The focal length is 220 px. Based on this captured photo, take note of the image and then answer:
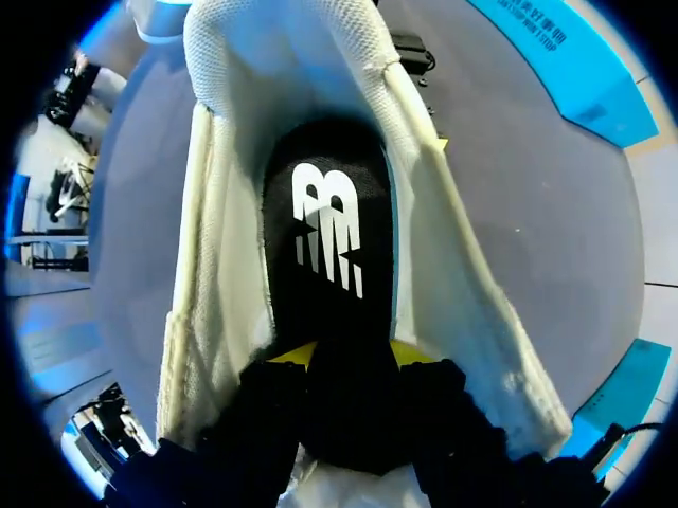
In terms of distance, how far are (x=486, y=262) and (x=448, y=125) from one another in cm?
10.5

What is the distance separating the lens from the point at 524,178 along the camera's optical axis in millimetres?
134

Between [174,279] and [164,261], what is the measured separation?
0.019 metres

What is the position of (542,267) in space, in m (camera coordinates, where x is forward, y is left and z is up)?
(0.135, -0.156, -0.006)

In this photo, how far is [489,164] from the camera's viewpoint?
0.440 ft

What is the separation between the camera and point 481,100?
0.438 ft

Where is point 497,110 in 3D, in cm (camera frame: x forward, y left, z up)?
(13.4, -12.8, 13.3)

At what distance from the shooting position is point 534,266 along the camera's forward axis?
13.5 centimetres

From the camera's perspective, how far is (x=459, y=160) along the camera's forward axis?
5.27 inches

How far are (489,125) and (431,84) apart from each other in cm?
5.9

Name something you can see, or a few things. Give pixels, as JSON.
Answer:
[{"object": "flat black insole", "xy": [328, 255]}]

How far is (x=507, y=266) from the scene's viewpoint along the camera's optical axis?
0.135 m

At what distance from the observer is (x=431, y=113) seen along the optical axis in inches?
5.23

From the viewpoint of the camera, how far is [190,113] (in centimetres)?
13.1

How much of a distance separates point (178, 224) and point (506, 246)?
248 millimetres
